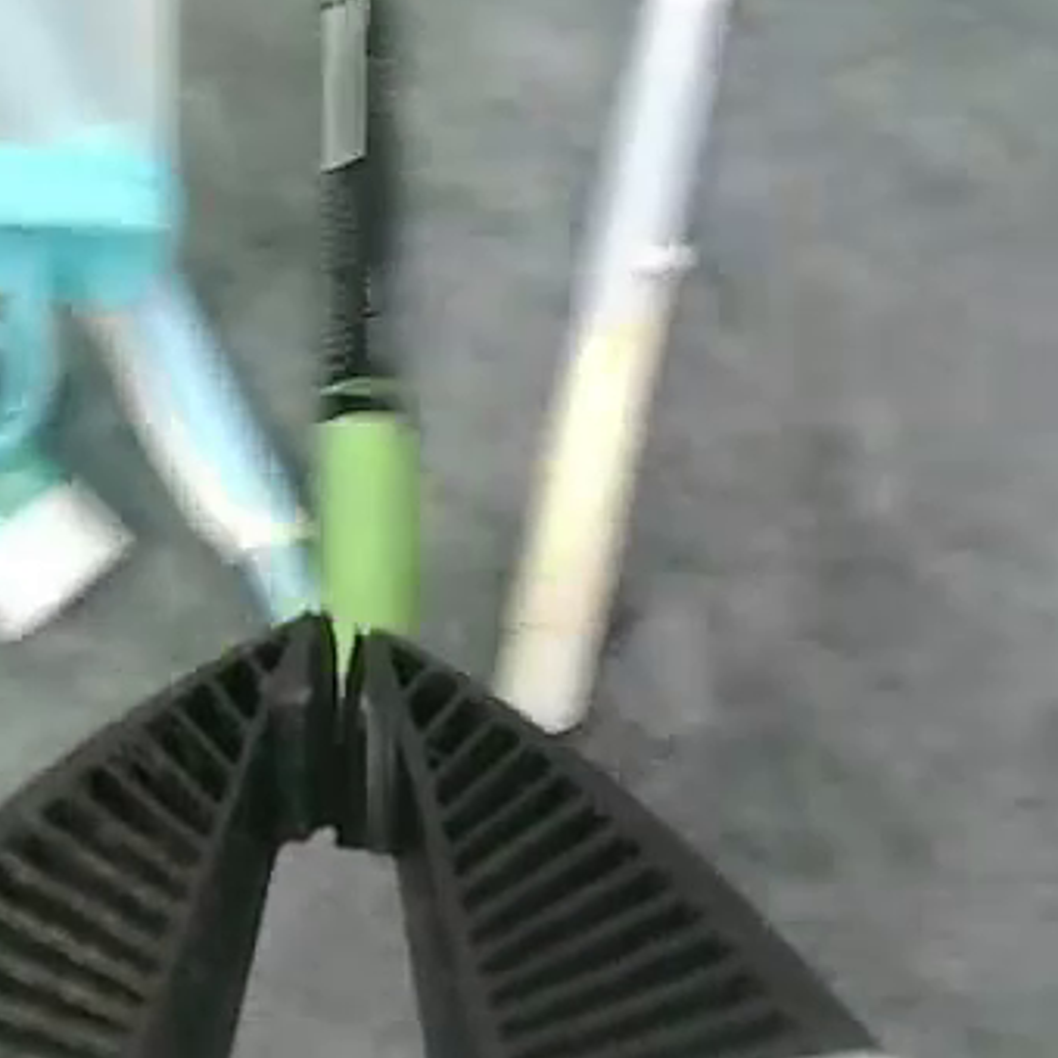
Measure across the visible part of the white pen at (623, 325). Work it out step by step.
Physical span ≈ 1.6 cm
Endpoints: (574, 315), (668, 335)
Apparent span = sqrt((668 - 574)^2 + (335 - 315)^2) = 96 px
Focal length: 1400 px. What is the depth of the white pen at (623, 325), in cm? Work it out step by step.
Distance from the camera = focal length * physical span / apparent span = 1400 * 1.6 / 96 = 23.3 cm
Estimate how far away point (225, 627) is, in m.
0.203
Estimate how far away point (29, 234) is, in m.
0.169
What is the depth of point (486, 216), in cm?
23.0
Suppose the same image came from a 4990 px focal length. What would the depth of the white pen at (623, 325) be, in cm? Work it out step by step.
Distance from the camera = focal length * physical span / apparent span = 4990 * 1.6 / 96 = 83.2 cm
